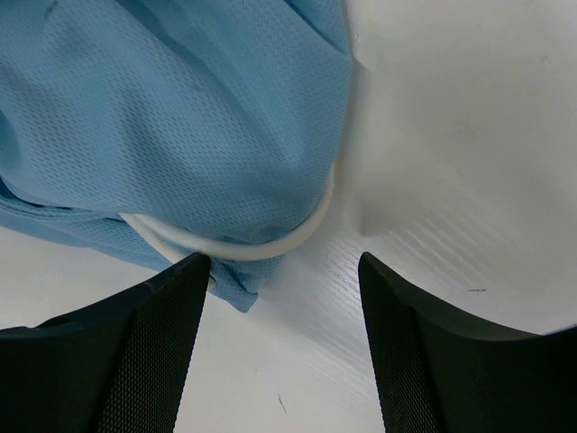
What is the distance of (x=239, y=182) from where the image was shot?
0.423 ft

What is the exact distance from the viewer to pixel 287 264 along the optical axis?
175 millimetres

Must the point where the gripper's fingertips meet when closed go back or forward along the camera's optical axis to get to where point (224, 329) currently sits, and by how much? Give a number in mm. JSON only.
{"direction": "forward", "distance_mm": 50}

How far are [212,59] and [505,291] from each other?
157mm

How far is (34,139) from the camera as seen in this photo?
0.381 ft

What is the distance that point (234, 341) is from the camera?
0.202 metres

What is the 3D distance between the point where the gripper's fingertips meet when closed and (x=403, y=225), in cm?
5.5

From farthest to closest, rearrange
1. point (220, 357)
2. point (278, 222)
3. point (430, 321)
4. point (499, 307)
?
point (220, 357) > point (499, 307) > point (278, 222) > point (430, 321)

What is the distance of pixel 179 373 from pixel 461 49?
0.147 metres

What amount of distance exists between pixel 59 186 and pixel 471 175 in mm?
155

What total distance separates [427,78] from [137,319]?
0.407ft

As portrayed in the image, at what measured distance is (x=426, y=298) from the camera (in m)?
0.095

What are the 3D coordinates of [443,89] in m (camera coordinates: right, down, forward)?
(0.055, -0.046, 0.131)

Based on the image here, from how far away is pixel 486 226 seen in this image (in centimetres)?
14.9

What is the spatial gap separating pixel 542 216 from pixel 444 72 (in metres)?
0.072

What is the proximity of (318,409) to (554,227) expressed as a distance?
0.526 ft

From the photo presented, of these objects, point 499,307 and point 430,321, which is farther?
point 499,307

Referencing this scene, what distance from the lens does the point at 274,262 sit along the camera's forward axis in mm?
160

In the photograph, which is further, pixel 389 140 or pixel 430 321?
pixel 389 140

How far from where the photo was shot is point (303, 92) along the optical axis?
4.75 inches

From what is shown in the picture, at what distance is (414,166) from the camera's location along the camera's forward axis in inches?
5.69

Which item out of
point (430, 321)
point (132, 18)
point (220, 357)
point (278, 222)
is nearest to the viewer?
point (430, 321)

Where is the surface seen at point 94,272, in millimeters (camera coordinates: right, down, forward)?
(-115, 34, 200)

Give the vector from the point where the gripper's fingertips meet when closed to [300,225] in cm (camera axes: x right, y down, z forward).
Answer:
(0.8, -1.4, -0.1)

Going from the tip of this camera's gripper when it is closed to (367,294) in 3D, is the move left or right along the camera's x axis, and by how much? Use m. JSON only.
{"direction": "right", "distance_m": 0.032}

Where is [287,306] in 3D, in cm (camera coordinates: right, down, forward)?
(-0.5, 4.8, 18.5)
